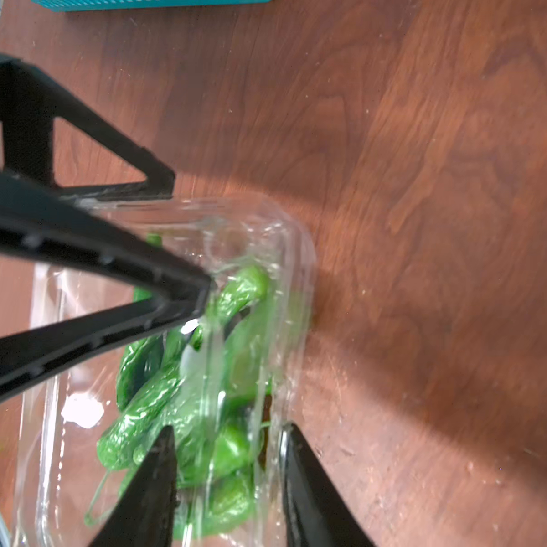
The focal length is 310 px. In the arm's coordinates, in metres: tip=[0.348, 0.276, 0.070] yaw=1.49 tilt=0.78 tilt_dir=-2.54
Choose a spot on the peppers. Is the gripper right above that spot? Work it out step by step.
Peppers: pixel (160, 397)
Where the gripper would land: (302, 401)
Error right in the image: about -0.060 m
Error up in the image: about -0.001 m
Image right, in the arm's axes = (cos(yaw), sin(yaw)) = (cos(1.49), sin(1.49)) = (0.081, 0.997)
Image up, in the arm's axes = (-sin(yaw), cos(yaw)) = (-0.997, 0.081)
Move = error right * image right + error up * image up = -0.060 * (0.081, 0.997) + (-0.001) * (-0.997, 0.081) = (-0.004, -0.060) m
New position = tip + move = (0.348, 0.276) + (-0.004, -0.060) = (0.344, 0.216) m
Length of the move = sqrt((-0.004)^2 + (-0.060)^2) = 0.060 m
Lined up (within 0.02 m)? 0.060 >= 0.02, so no
